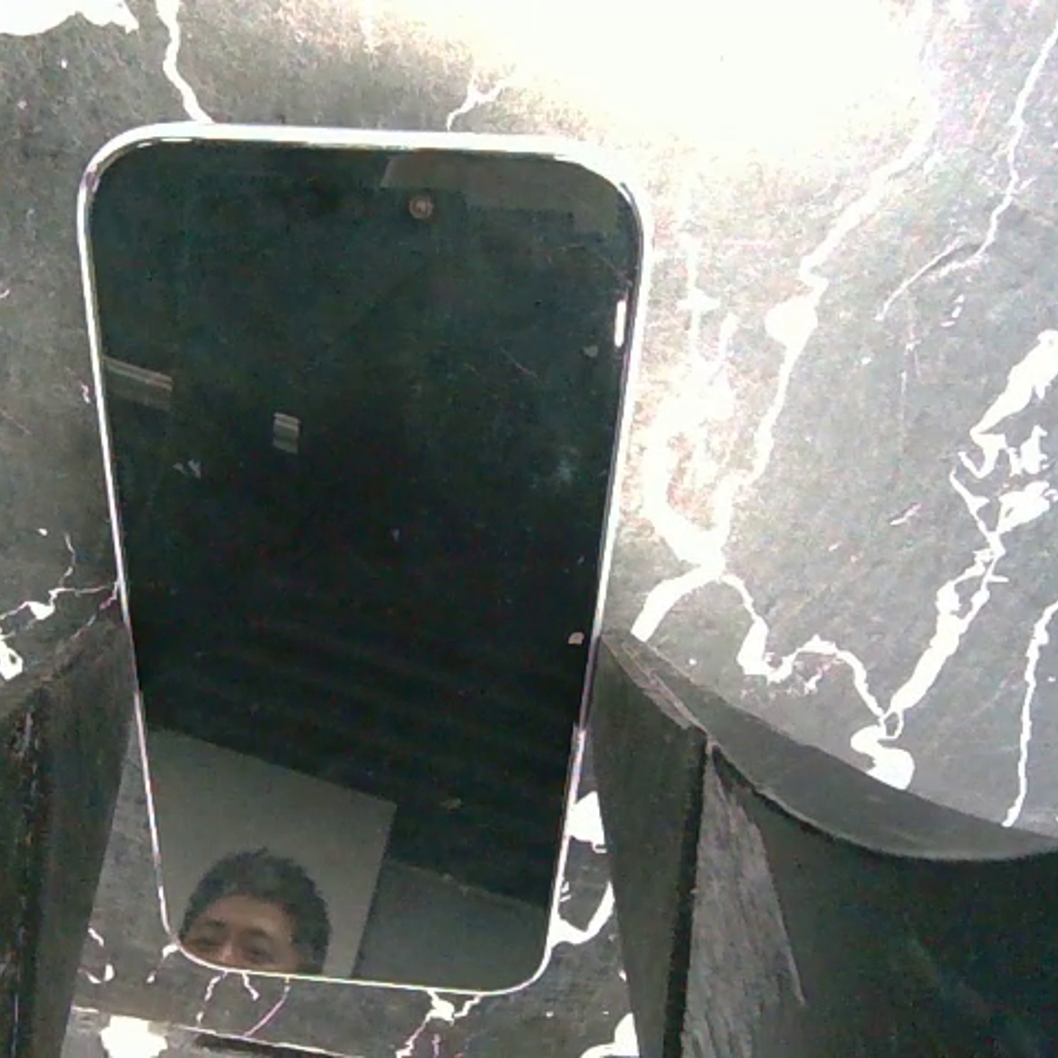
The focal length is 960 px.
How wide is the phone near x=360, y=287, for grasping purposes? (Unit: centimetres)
I'd put it at 7.1 cm.
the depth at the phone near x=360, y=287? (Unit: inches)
Roughly 4.8 in.
